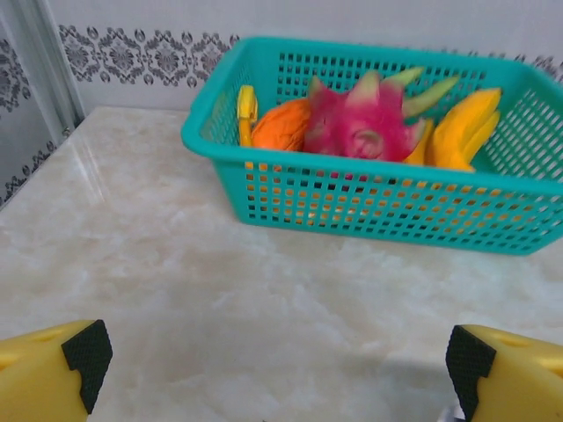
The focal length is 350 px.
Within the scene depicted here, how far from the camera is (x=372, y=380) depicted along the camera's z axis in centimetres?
23.4

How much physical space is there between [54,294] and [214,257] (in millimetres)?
129

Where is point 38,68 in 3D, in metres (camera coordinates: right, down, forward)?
(-0.302, -0.186, 0.435)

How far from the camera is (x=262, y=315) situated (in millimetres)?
267

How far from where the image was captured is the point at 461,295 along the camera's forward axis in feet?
0.944

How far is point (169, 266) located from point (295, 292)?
0.110 metres

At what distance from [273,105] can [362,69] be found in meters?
0.123

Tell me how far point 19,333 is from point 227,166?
0.193 meters

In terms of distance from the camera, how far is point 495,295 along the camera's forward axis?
289mm

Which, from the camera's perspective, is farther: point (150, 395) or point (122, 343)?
point (122, 343)

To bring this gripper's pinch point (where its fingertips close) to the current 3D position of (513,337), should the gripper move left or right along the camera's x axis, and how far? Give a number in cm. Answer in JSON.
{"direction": "right", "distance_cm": 5.5}

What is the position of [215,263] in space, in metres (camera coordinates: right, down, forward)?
(-0.052, 0.043, 0.302)

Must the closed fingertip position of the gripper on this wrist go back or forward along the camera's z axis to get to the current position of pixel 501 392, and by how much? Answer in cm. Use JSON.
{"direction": "back", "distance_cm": 2.1}

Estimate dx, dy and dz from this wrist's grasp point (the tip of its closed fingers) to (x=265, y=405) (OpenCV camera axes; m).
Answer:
(-0.007, 0.088, 0.126)

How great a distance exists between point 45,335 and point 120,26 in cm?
45.8

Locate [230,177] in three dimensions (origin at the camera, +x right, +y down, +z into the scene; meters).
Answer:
(-0.036, -0.029, 0.276)

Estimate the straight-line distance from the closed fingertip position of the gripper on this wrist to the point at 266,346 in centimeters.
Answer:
16.7

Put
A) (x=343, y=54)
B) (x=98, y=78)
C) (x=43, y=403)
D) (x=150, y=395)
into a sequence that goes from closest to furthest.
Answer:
(x=43, y=403)
(x=150, y=395)
(x=343, y=54)
(x=98, y=78)

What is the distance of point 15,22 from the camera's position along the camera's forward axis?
39.8 cm

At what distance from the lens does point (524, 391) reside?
0.218 feet

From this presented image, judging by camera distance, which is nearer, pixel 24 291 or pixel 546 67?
pixel 24 291

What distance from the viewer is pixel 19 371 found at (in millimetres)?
65

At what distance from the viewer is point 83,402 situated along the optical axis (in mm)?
84

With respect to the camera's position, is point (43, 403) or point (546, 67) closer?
point (43, 403)

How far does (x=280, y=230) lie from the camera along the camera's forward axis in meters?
0.334

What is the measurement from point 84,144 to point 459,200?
42.1cm

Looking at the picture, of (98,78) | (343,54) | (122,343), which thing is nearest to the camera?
(122,343)
